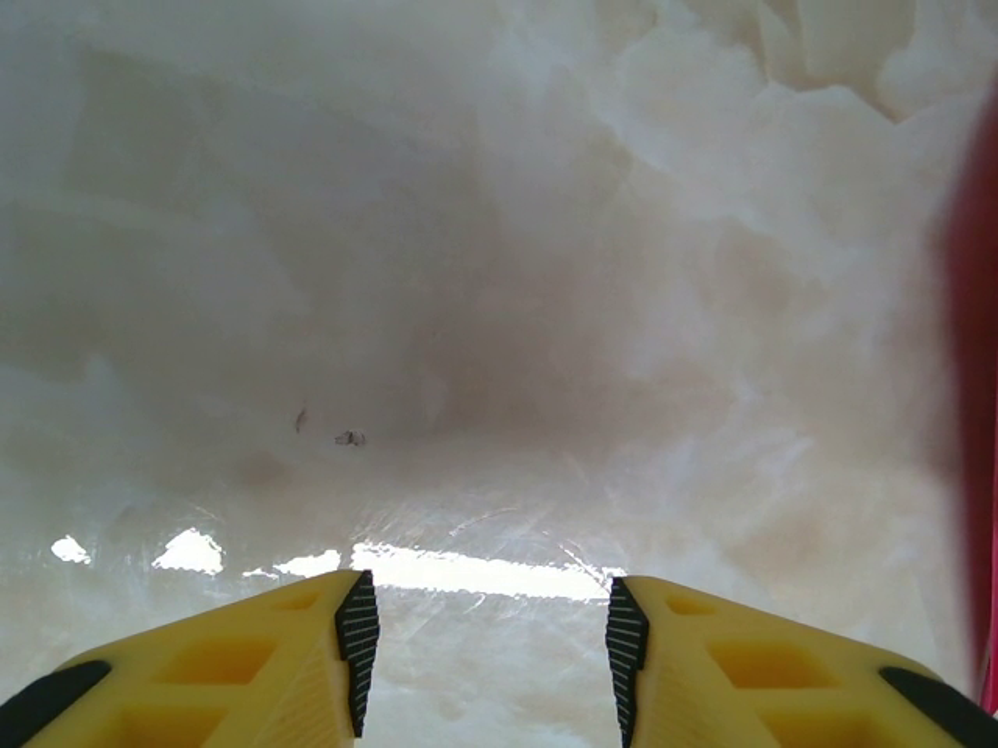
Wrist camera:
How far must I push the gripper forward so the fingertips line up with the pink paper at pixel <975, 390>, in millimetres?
Approximately 69 mm.
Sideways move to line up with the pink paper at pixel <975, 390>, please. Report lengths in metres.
Right: 0.122 m.
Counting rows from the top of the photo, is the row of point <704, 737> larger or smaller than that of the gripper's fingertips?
Larger.
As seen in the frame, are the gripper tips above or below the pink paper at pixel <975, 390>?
Below.
